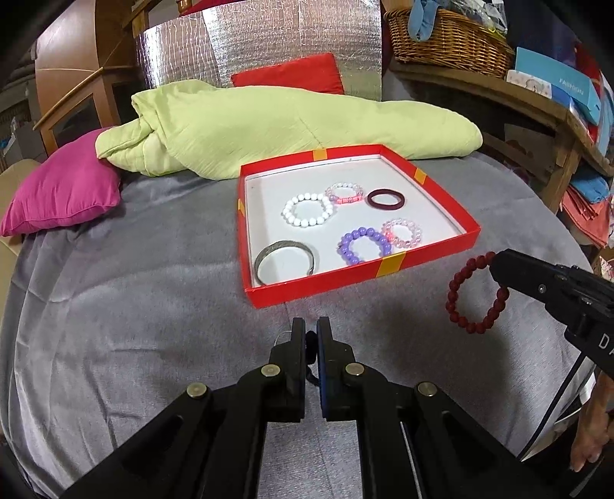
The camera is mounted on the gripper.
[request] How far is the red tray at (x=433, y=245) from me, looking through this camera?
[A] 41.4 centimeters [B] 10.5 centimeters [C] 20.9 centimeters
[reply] C
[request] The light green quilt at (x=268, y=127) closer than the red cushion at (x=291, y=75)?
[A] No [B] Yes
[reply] B
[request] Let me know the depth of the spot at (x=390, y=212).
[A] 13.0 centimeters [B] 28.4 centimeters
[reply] B
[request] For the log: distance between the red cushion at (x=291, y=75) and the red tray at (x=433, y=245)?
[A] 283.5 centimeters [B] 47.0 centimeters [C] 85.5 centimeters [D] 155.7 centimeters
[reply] C
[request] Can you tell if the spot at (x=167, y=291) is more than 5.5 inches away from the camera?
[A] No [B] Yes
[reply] B
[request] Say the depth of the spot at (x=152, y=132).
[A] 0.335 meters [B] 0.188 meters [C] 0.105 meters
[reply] A
